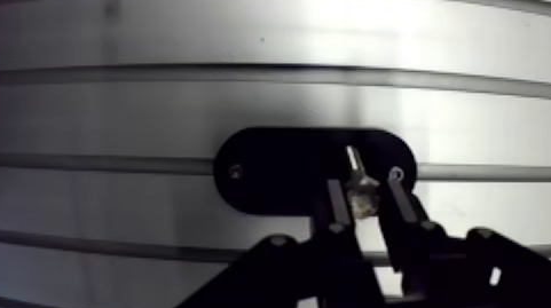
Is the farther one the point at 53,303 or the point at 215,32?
the point at 53,303

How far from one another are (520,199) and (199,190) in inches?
7.32

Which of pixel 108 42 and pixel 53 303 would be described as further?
pixel 53 303

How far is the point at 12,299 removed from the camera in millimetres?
250

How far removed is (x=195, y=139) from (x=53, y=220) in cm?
10.3

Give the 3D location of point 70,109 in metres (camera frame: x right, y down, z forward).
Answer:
(-0.116, -0.025, 0.228)

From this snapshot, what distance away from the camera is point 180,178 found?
233 millimetres

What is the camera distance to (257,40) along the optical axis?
221mm

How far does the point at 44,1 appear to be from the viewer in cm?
21.9

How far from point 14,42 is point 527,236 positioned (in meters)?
0.331

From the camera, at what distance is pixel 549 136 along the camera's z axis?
0.225 m

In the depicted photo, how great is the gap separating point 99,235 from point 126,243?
0.056 ft

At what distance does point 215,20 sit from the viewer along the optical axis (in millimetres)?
220

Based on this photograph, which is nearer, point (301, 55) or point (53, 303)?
point (301, 55)

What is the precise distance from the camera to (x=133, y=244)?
24.4 cm

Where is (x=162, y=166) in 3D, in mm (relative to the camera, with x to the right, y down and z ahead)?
(-63, 7, 238)

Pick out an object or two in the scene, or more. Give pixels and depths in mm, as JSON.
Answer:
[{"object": "bolt", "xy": [360, 179], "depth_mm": 182}]

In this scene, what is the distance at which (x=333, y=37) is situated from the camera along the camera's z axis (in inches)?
8.65
